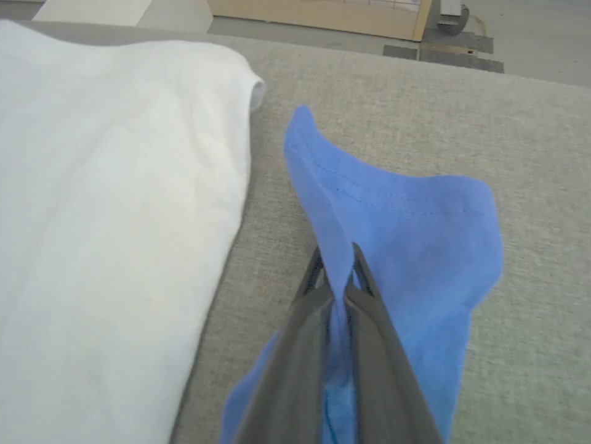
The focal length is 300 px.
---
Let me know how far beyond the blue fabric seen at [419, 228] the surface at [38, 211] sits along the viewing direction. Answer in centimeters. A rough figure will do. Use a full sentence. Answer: The front-to-back separation from the blue fabric seen at [419, 228] back to the surface at [38, 211] is 2 cm.
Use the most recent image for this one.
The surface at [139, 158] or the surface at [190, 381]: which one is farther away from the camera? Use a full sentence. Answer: Between the surface at [139, 158] and the surface at [190, 381], the object deeper in the scene is the surface at [139, 158].
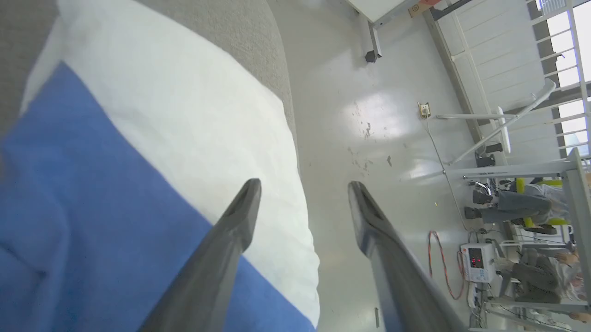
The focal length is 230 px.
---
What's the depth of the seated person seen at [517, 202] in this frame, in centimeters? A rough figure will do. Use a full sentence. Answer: From the viewpoint of this photo, the seated person seen at [517, 202] is 196 cm away.
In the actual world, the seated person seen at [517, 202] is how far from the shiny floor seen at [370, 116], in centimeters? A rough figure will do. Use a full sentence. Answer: The shiny floor seen at [370, 116] lies at a distance from the seated person seen at [517, 202] of about 188 cm.
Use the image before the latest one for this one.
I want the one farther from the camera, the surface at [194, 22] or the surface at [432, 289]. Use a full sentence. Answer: Of the two, the surface at [194, 22] and the surface at [432, 289], the farther is the surface at [194, 22].
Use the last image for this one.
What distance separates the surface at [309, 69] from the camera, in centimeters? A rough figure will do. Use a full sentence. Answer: Seen from the camera, the surface at [309, 69] lies at a depth of 92 cm.
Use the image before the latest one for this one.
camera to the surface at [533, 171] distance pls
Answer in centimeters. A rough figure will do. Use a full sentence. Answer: From where the picture was taken, the surface at [533, 171] is about 13 cm away.
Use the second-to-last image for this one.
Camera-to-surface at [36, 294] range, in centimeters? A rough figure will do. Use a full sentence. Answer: Looking through the camera, the surface at [36, 294] is about 13 cm away.
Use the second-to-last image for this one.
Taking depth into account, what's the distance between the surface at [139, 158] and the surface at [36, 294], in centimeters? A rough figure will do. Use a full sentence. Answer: The segment joining the surface at [139, 158] and the surface at [36, 294] has a length of 7 cm.
